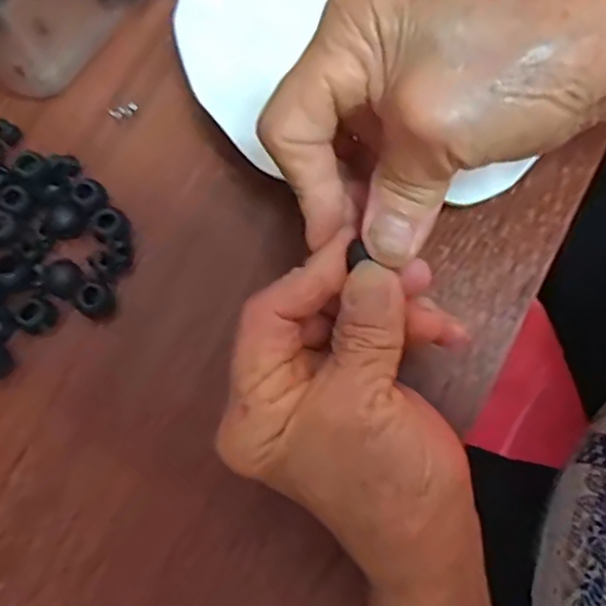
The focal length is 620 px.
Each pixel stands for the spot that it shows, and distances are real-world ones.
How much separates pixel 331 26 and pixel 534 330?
0.365 meters

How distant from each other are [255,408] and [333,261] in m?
0.056

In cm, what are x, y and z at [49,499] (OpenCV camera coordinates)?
(-10.3, 8.0, 25.0)

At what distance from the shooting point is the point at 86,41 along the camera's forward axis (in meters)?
0.296

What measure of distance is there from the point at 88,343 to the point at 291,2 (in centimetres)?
18.4

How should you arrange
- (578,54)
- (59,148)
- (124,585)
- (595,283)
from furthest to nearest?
(595,283), (59,148), (124,585), (578,54)

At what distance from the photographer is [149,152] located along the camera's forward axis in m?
0.287

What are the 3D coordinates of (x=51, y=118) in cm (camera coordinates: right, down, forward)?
(-11.7, -8.6, 28.7)

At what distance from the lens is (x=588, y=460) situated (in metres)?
0.337

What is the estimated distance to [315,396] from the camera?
19.4 cm

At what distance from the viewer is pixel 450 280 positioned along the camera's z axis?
27.6cm

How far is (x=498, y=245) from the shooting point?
0.276 meters

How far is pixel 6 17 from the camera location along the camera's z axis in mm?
296

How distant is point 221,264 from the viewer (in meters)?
0.276

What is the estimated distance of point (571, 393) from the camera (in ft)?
1.518

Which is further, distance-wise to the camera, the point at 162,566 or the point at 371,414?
the point at 162,566

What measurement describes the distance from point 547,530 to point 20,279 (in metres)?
0.294

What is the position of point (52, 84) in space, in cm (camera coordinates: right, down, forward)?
(-11.8, -10.3, 29.0)

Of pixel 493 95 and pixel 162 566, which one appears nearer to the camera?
pixel 493 95

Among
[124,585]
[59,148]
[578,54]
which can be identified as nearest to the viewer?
[578,54]

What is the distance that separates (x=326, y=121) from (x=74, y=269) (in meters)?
0.133

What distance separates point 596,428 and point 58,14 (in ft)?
1.188
